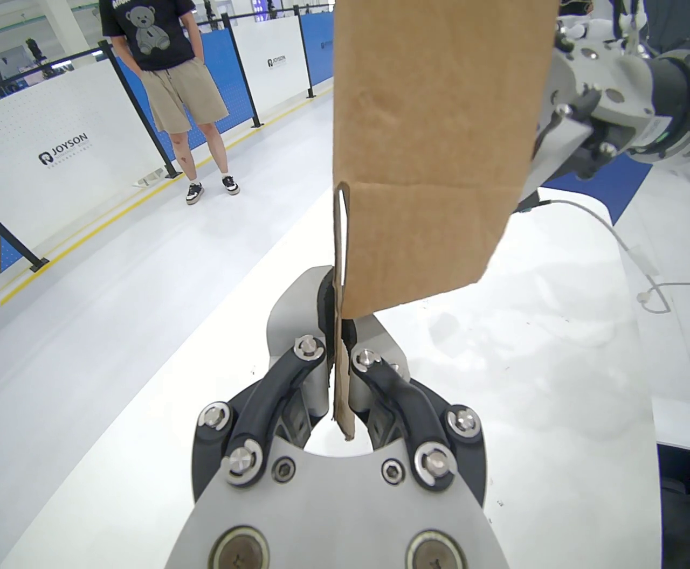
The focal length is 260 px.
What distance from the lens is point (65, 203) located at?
187.9cm

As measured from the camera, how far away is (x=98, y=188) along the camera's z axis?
2.044 m

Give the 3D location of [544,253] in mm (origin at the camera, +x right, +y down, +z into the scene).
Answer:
(357, -63, 425)

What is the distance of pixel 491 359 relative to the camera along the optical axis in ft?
1.053

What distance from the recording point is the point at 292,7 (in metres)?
3.261

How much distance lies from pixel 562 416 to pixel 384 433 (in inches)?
12.33

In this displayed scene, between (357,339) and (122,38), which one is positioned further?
(122,38)

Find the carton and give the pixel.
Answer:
[432,134]

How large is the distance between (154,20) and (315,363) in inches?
95.87

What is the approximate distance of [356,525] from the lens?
4.9cm

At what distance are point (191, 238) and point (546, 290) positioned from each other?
200.9cm

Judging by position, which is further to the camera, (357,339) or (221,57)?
(221,57)

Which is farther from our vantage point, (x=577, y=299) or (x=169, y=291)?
(x=169, y=291)

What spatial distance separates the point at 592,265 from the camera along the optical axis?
396mm

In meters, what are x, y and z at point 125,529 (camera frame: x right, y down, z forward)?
(-0.222, 0.253, 0.243)

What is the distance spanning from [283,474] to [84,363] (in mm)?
1720

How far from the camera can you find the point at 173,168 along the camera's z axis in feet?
8.131

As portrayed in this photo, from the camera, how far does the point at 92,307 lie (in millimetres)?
1465
